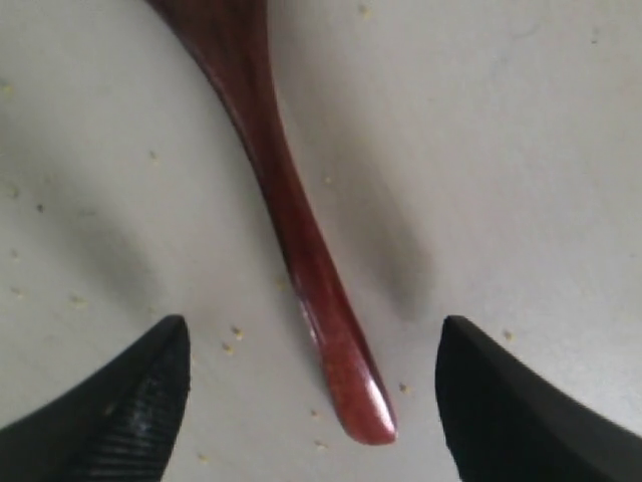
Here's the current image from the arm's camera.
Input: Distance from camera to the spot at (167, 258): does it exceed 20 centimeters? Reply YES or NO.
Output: NO
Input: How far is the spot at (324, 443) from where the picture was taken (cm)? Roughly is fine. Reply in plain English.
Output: I'd estimate 15 centimeters.
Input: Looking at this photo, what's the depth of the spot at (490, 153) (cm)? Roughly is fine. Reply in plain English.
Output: 11 centimeters or so.
